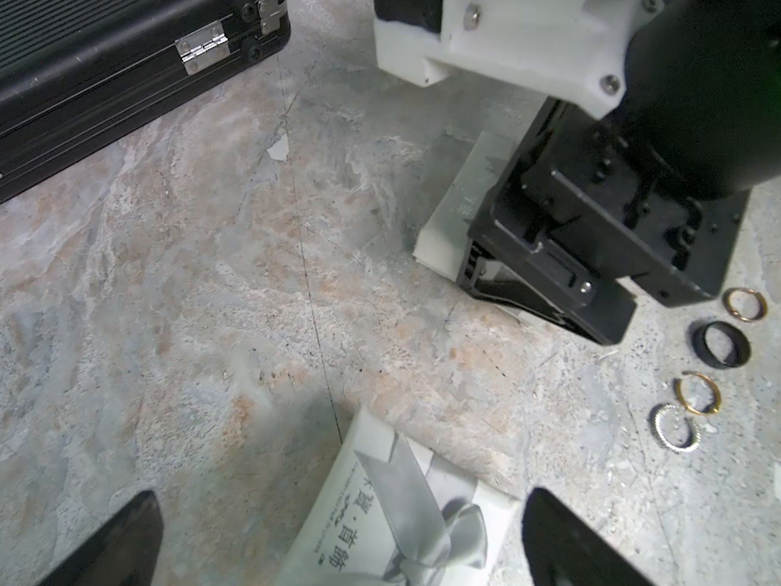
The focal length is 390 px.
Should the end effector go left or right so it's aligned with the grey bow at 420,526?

right

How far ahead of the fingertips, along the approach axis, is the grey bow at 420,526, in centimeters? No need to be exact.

3 cm

